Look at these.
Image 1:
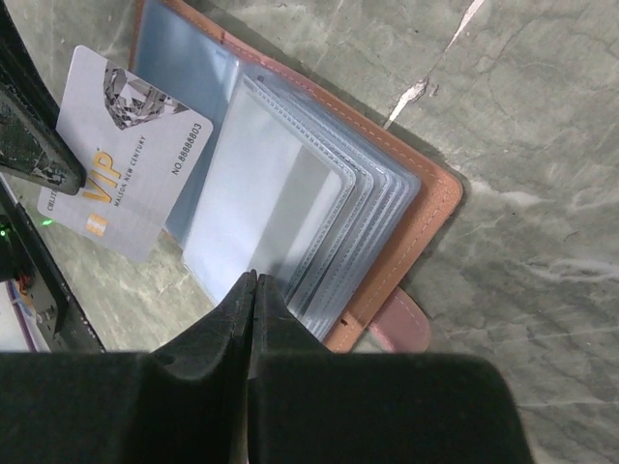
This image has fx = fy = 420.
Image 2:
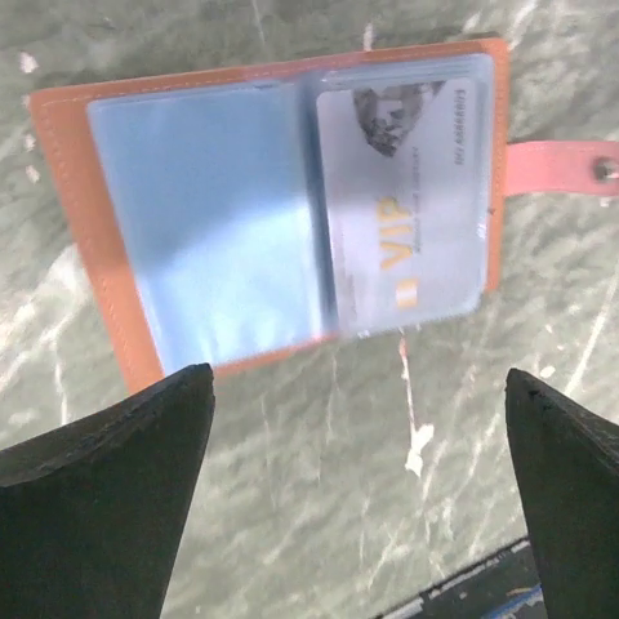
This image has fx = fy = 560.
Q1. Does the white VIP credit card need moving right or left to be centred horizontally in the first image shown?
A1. Right.

